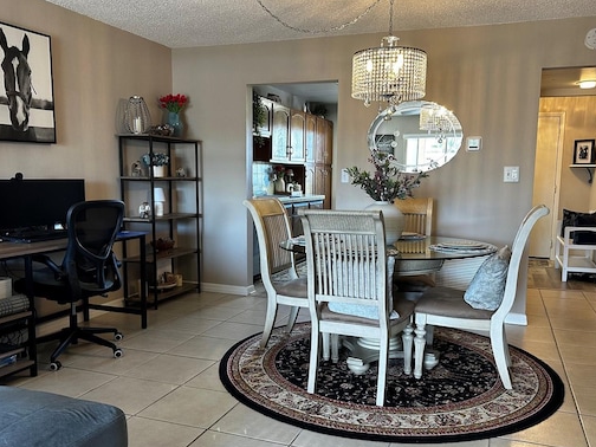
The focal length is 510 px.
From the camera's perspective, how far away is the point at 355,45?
171 inches

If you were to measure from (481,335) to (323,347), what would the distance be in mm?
1283

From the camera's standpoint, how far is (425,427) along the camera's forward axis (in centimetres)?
231

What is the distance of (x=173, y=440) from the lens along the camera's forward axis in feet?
7.28

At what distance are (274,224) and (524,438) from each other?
2026mm

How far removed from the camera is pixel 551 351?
3386 millimetres

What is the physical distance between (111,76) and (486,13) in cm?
296

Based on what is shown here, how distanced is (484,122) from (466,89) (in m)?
0.30

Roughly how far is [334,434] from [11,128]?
2.77 metres

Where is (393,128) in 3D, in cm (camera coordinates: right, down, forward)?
(83, -82, 444)

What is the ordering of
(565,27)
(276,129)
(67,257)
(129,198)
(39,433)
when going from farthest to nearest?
(276,129), (129,198), (565,27), (67,257), (39,433)

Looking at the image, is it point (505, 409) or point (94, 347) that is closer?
point (505, 409)

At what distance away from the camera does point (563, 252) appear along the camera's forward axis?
5970mm

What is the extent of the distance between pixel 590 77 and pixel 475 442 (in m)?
3.96

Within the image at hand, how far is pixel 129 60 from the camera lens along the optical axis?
446cm

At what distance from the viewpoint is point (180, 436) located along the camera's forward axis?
88.6 inches

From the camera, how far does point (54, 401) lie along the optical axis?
1.58 metres

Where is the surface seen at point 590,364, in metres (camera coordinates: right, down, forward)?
(1.85, 0.89, 3.14)

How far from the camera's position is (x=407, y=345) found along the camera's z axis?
9.64 ft

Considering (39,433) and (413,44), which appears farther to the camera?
(413,44)

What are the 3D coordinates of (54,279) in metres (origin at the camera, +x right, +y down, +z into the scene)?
(-1.47, 0.34, 3.12)

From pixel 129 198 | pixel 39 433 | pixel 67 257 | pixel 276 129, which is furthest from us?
pixel 276 129
